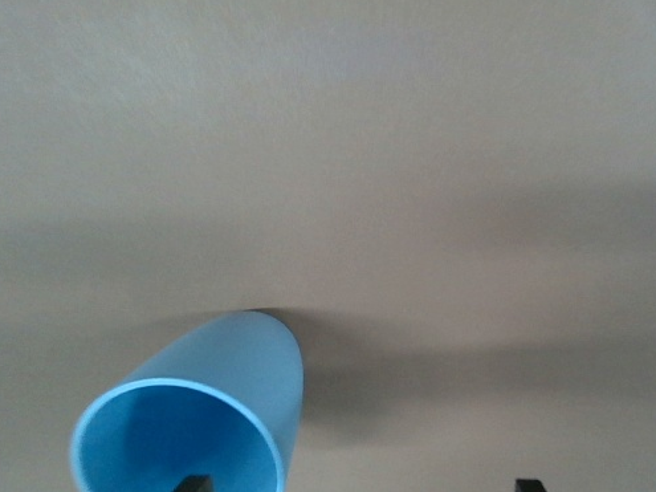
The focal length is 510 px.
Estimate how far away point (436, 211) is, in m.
0.261
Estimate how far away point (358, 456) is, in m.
0.312
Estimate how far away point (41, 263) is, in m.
0.276
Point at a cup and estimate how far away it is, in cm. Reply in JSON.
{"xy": [211, 407], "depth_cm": 27.0}
